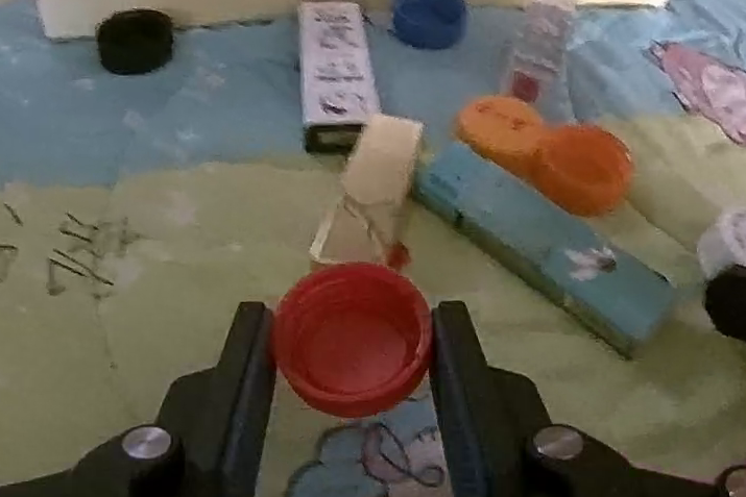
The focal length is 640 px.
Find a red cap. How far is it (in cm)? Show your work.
Location: (353, 327)
Edge pixels: (351, 264), (351, 417)
Size in the image = 417 − 264 = 153 px
Actual size ≈ 2.8 cm
Depth = focal length × actual size / size in the image = 640 × 2.8 / 153 = 11.7 cm
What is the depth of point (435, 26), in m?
0.254
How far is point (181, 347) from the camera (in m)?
0.147
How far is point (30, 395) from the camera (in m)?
0.130
